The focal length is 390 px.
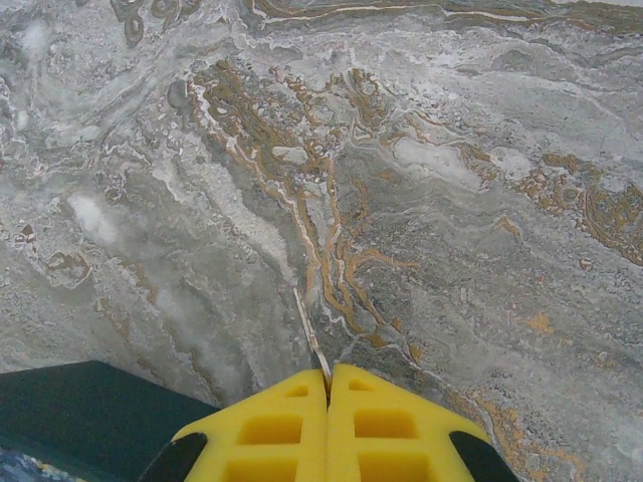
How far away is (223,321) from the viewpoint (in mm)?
164

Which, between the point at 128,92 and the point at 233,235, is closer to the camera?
the point at 233,235

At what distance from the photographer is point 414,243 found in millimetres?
161

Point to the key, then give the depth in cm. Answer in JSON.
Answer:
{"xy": [309, 336], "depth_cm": 15.9}

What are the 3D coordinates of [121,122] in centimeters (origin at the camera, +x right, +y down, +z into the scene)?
(-9.9, -5.9, 19.1)

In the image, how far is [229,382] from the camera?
159 millimetres

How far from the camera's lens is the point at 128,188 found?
0.183 metres

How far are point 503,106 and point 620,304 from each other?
0.091 m

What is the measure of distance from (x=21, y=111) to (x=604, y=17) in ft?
0.923

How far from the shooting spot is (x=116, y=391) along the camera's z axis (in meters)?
0.136

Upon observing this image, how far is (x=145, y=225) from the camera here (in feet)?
0.584

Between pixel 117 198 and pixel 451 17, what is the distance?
177 mm

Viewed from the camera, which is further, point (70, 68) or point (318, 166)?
point (70, 68)

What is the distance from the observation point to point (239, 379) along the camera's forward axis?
6.26 inches

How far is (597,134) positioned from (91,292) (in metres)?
0.228

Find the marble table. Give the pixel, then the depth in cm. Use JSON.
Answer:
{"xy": [452, 201], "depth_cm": 16.2}

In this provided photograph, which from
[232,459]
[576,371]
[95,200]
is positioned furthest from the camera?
[95,200]

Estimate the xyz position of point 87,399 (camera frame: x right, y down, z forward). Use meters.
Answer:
(-0.073, 0.049, 0.121)

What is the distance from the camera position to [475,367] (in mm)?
149
